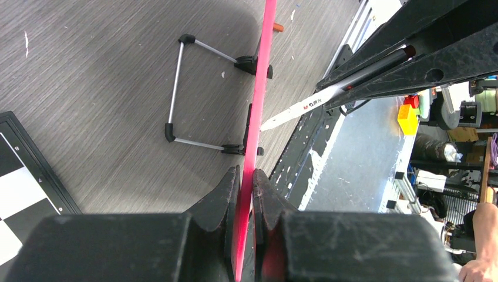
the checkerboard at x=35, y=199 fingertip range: 228 millimetres.
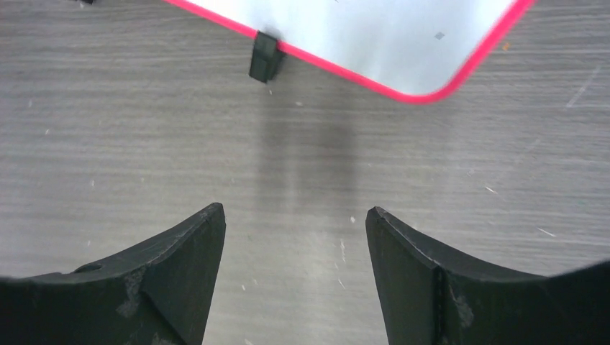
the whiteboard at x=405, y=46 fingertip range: 132 millimetres.
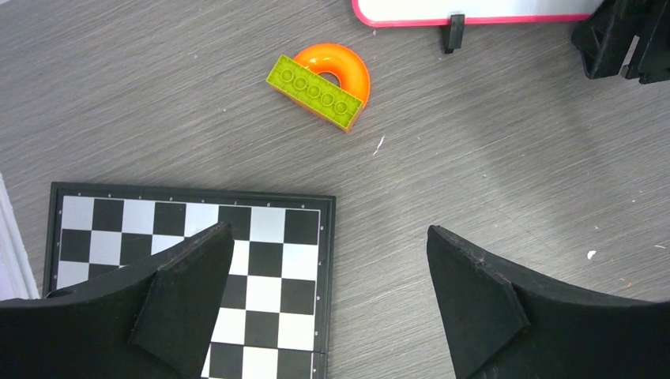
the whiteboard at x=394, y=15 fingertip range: 276 millimetres.
